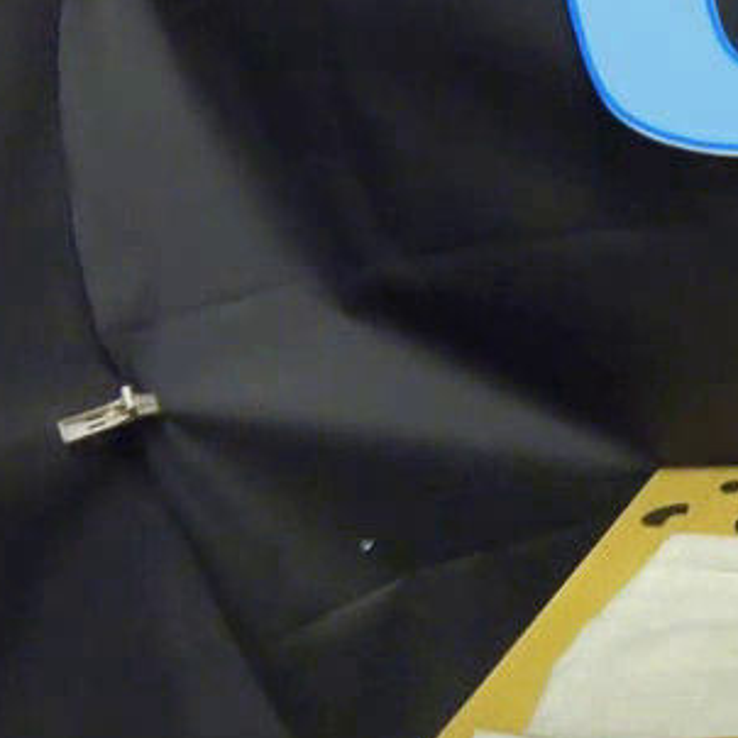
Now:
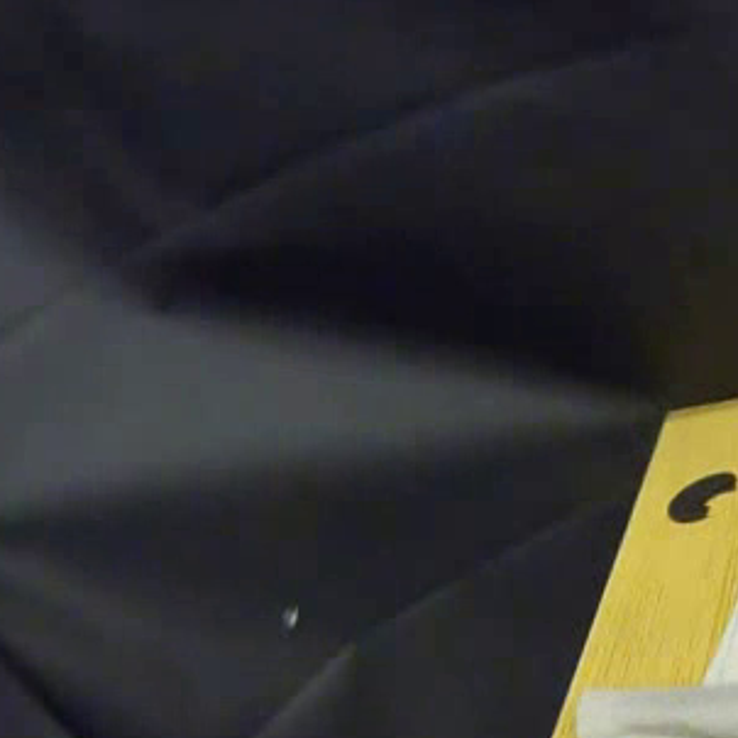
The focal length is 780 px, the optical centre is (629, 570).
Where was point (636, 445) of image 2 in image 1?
[631, 485]
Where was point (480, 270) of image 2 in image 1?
[565, 345]
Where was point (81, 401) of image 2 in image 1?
[282, 360]
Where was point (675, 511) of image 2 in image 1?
[645, 520]
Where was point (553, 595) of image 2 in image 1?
[549, 574]
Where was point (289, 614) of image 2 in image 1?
[366, 542]
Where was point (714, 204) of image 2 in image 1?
[712, 333]
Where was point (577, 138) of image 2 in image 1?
[643, 279]
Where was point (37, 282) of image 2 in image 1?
[277, 273]
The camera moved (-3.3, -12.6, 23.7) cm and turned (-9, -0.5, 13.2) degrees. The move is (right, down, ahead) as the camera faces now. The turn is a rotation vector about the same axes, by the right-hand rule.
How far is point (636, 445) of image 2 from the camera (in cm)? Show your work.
Same point in image 1: (631, 485)
Lens distortion: too large to triangulate
Depth by eye ≈ 53.8 cm
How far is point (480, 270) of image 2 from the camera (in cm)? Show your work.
Same point in image 1: (565, 345)
Lens distortion: too large to triangulate
Depth by eye ≈ 40.4 cm
